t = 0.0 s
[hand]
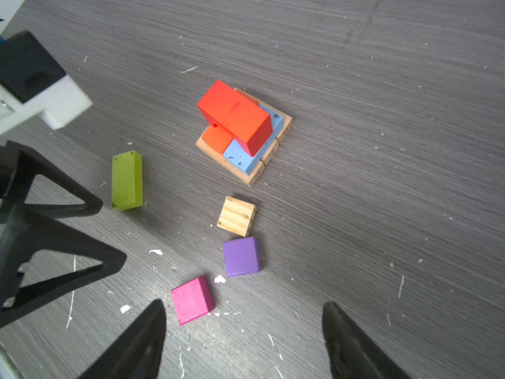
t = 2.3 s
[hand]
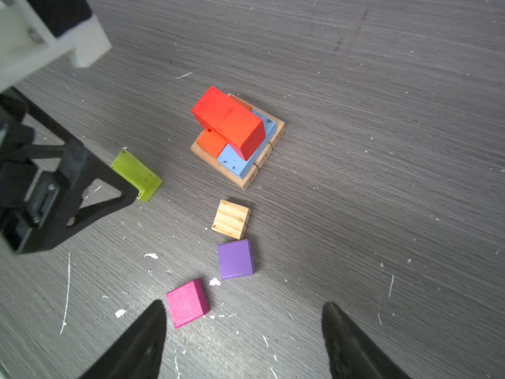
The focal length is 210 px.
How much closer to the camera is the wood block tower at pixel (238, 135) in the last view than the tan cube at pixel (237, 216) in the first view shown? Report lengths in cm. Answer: 2.8 cm.
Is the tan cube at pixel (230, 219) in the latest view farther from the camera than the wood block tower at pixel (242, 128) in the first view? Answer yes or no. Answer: Yes.
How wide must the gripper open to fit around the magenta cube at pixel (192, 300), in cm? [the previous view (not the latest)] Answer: Approximately 3.3 cm.
